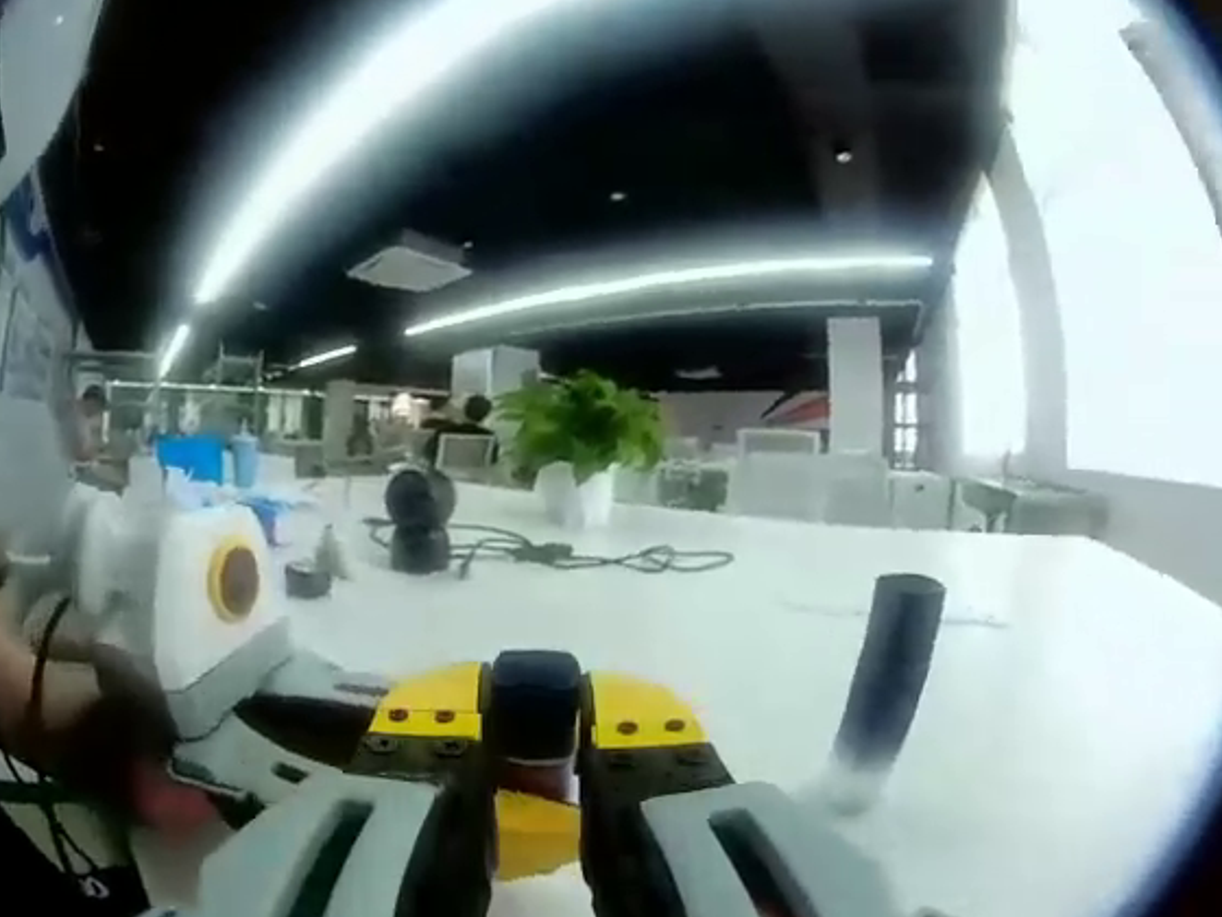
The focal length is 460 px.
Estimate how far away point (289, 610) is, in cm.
39.4
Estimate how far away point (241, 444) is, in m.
1.136
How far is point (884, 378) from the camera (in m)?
4.085
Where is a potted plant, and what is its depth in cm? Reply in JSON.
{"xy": [585, 429], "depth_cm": 87.5}
